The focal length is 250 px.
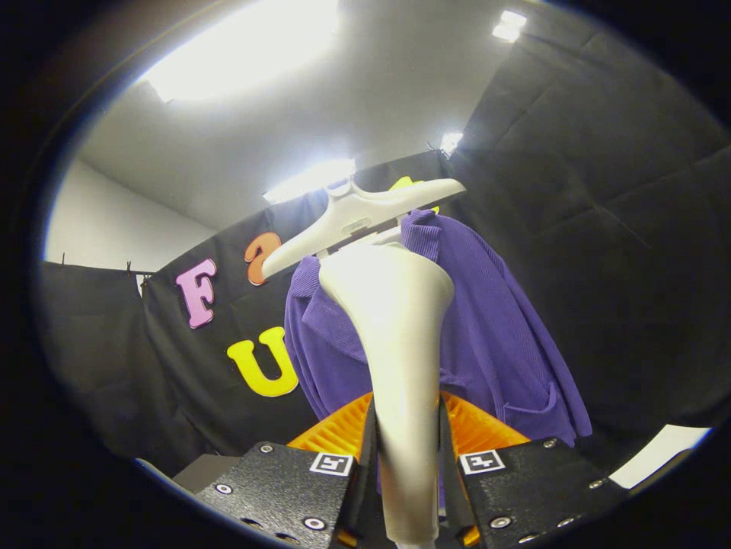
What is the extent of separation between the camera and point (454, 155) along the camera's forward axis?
1070 mm

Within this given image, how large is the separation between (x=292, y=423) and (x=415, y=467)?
0.975 metres

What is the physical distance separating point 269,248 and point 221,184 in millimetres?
1883

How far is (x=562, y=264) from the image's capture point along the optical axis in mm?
650

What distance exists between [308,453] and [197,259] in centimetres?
128.2

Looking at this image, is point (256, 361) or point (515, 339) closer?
point (515, 339)

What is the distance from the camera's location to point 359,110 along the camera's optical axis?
1.990 m

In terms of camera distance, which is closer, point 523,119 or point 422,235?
point 422,235

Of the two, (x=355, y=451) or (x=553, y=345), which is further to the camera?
(x=553, y=345)

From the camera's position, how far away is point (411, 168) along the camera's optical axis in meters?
1.125

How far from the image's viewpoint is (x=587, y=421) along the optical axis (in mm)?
211

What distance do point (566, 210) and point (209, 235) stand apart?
323.0cm

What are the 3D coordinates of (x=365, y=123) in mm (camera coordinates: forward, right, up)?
(2224, -73, 1863)

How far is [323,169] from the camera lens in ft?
9.333

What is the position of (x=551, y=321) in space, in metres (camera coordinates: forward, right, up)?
(0.756, 0.715, -0.206)

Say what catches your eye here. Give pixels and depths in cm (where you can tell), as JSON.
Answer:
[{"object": "black cloth wall", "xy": [633, 228]}, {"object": "purple garment", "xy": [497, 336], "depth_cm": 28.1}, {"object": "steamer handle", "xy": [398, 358], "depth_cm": 11.1}]

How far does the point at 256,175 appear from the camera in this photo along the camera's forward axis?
7.815 ft

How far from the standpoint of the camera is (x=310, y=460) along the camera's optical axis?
0.189 feet
